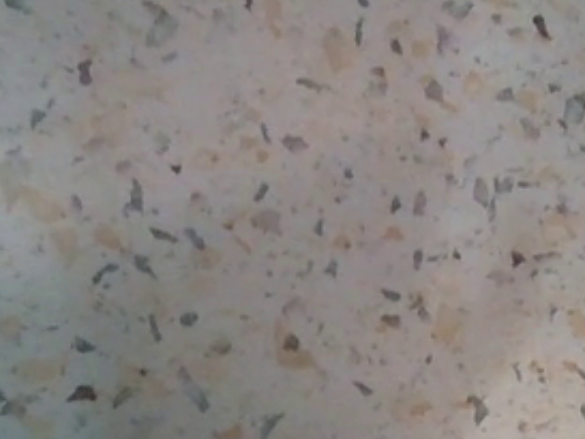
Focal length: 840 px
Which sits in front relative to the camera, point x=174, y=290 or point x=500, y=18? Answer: Point x=174, y=290
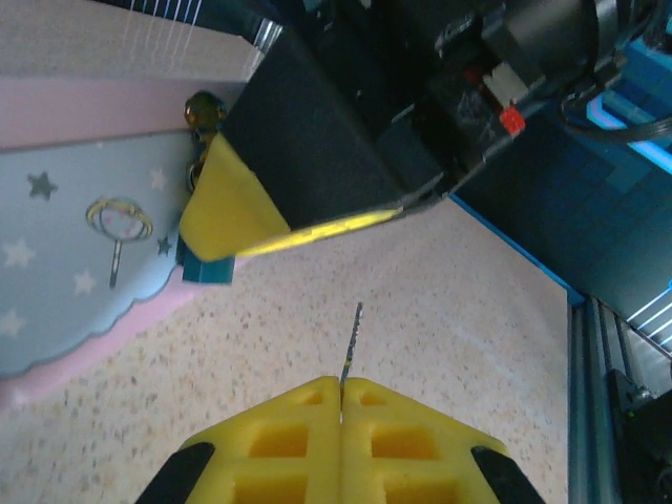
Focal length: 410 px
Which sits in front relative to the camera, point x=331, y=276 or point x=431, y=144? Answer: Point x=431, y=144
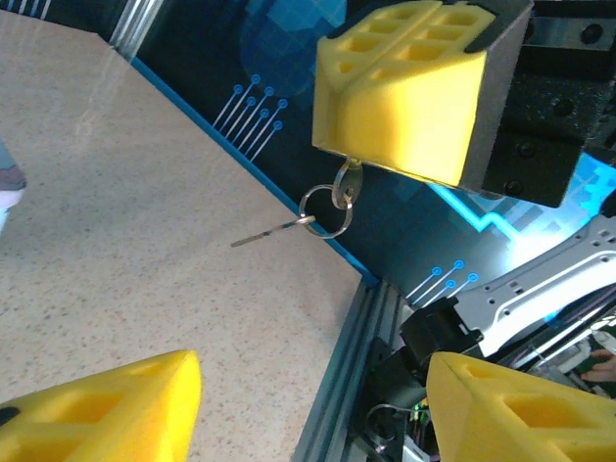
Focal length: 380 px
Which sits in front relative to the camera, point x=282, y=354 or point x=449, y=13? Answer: Point x=449, y=13
